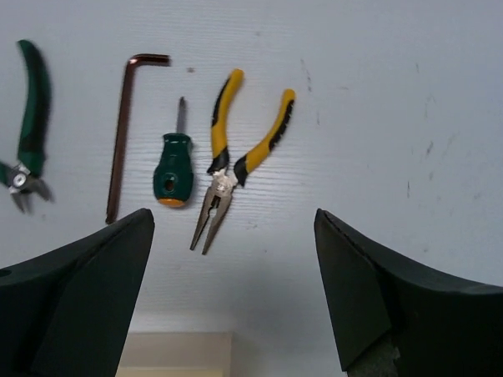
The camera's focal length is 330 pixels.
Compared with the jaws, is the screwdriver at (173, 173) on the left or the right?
Left

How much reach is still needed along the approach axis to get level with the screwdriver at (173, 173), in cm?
9.0 cm

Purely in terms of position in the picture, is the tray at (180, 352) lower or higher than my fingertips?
Lower

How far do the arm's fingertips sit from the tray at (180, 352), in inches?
7.2 in

